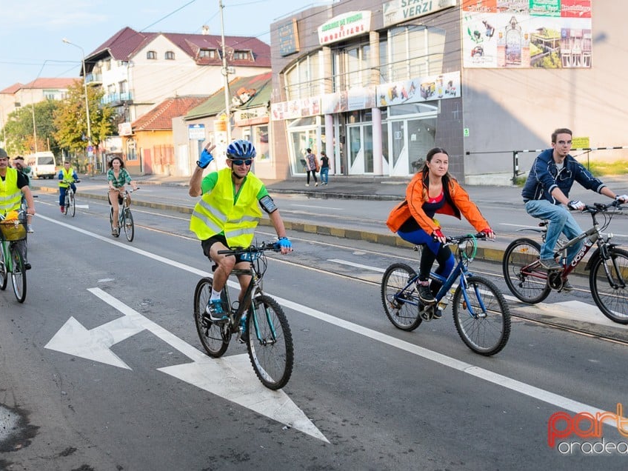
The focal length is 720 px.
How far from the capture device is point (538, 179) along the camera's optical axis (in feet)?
23.6

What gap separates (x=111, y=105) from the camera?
7148 centimetres

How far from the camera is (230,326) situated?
5.53 m

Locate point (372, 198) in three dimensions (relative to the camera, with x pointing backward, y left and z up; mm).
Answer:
(-24902, -2037, 1268)

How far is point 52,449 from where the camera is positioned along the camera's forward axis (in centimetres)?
411

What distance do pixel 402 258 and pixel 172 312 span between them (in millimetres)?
4455

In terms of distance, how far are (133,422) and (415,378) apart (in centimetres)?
198

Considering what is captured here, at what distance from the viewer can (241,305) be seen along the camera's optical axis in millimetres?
5372

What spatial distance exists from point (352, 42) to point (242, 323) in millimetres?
30601

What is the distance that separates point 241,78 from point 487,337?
173 ft

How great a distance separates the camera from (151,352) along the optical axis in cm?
615

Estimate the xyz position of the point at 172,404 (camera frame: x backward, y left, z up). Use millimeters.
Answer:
(-4818, 949, -1132)

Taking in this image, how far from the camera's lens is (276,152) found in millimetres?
41161

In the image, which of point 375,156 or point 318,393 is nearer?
point 318,393

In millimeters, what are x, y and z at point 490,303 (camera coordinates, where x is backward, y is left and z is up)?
(-5443, -1336, -513)

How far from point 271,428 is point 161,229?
490 inches

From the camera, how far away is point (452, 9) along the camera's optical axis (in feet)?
89.3

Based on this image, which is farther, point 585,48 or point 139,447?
point 585,48

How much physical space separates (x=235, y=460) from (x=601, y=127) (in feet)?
97.0

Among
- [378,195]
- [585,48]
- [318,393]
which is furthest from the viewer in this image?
[585,48]

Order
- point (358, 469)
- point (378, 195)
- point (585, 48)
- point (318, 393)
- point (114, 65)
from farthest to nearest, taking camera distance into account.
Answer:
point (114, 65), point (585, 48), point (378, 195), point (318, 393), point (358, 469)

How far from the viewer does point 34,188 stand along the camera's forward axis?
42.7 meters

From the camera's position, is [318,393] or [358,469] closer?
[358,469]
